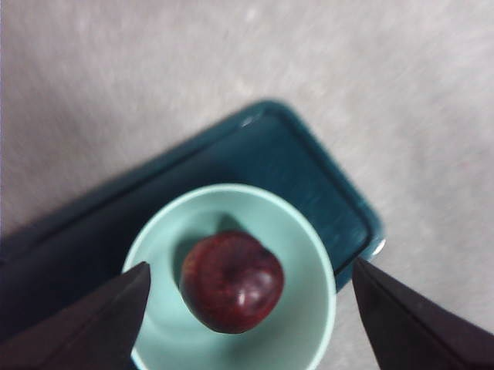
Operator: depth of the bowl at (302, 251)
Give it in millimeters. Number only.
Robot: 227
Operator: Teleop here, how wide is the plum at (248, 264) so I can set the jaws in millimeters? Number only.
Robot: 59
Operator: Report the depth value at the plum at (248, 264). Give it in millimeters. Number only.
Robot: 200
